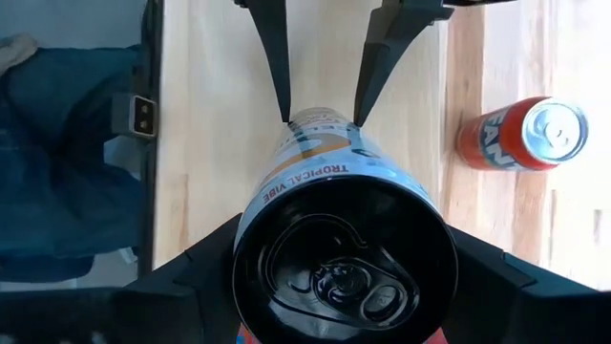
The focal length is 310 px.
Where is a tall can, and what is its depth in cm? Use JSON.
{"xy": [347, 270], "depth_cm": 7.5}
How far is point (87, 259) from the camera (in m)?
0.755
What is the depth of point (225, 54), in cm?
24.4
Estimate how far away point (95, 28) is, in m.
1.255
